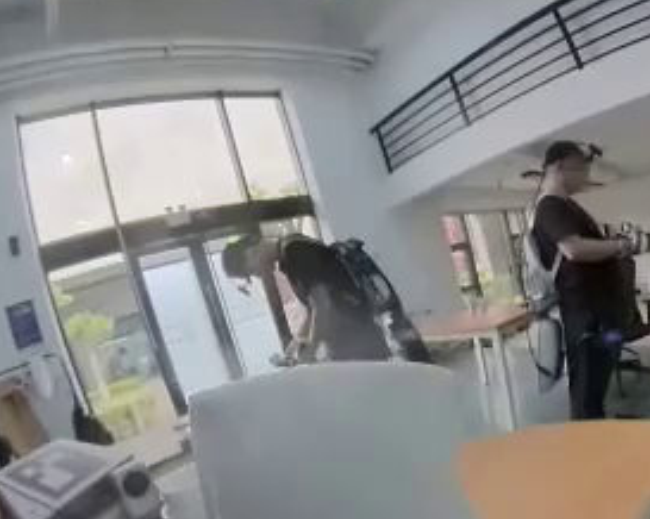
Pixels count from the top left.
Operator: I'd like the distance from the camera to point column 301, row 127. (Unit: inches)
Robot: 269.3in
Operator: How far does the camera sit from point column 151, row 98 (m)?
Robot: 5.926m
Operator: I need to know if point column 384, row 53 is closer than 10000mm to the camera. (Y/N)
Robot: Y
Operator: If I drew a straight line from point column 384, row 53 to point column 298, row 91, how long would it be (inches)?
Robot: 71.0in
